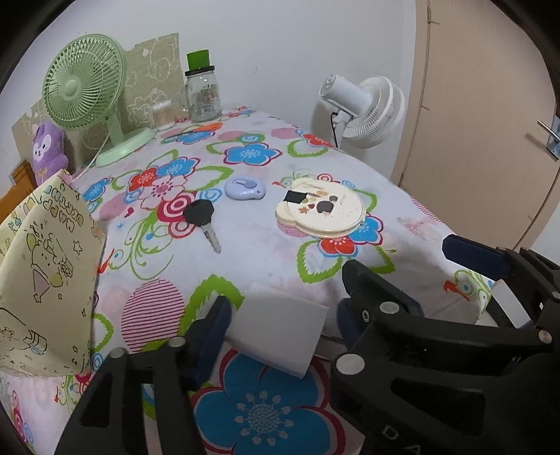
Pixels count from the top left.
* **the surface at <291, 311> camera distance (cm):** 10.7
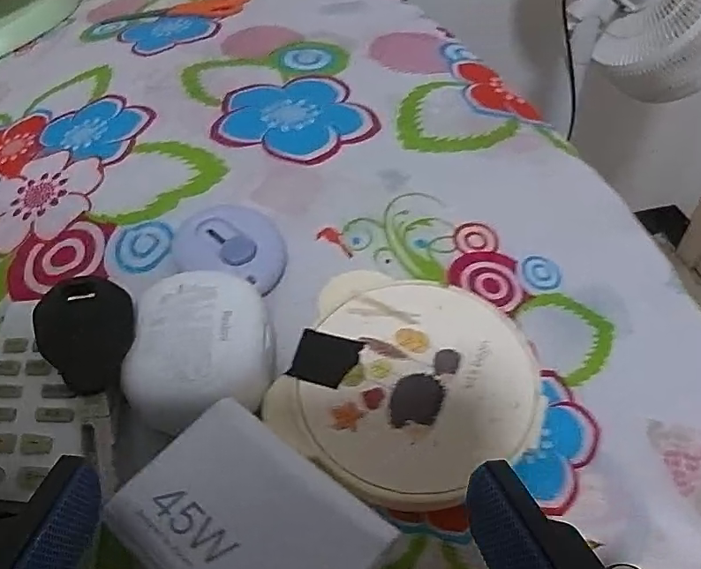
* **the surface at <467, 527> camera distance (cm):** 13.4
